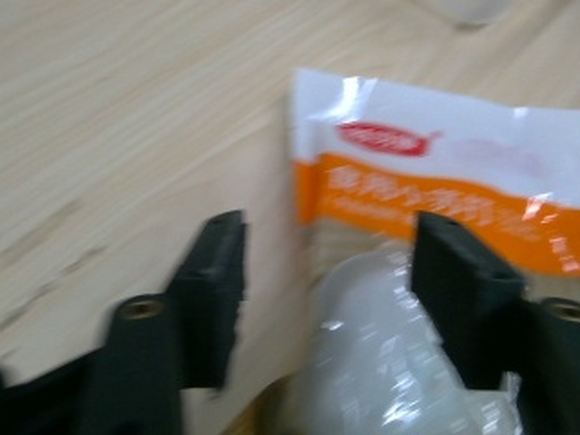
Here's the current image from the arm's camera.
Tell me the distance from the viewpoint to the spot at 278,26. Answer in cm. Answer: roughly 24.9 cm
Let me know the depth of the pouch at 488,216. Answer in cm. Answer: roughly 18.9 cm
distance camera the spot at 350,363
Answer in cm. Answer: roughly 14.7 cm
Order the spot at 497,276 and the spot at 276,339 by distance to the camera: which is closest? Answer: the spot at 497,276
Compare the depth of the spot at 154,303 and the spot at 310,183. Which is farther? Answer: the spot at 310,183
Find the distance between the spot at 357,102 and the camera. Answer in cm. Answer: roughly 21.3 cm
